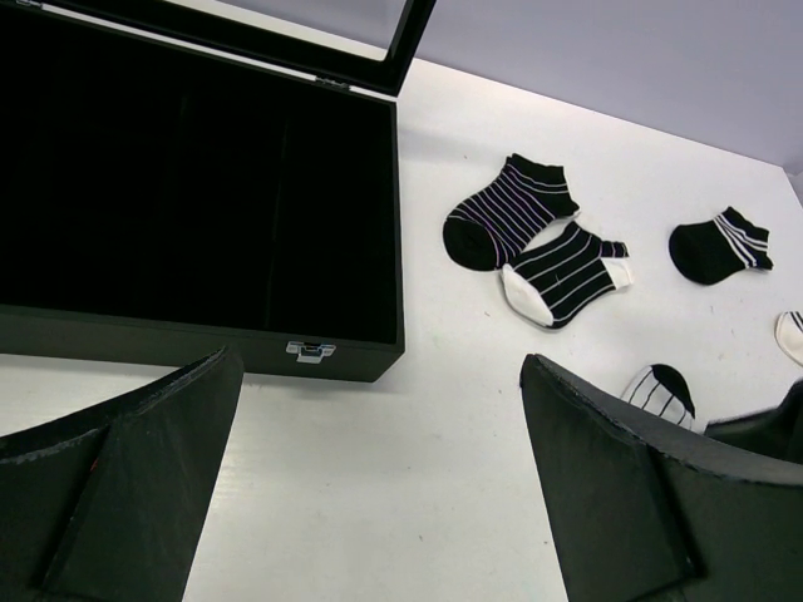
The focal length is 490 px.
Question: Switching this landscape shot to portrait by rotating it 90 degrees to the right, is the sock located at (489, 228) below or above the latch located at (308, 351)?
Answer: below

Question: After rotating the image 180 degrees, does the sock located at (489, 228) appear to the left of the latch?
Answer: yes

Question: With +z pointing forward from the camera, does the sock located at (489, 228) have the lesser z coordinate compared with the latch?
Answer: no

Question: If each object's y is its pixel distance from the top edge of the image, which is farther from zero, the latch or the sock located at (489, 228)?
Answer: the latch

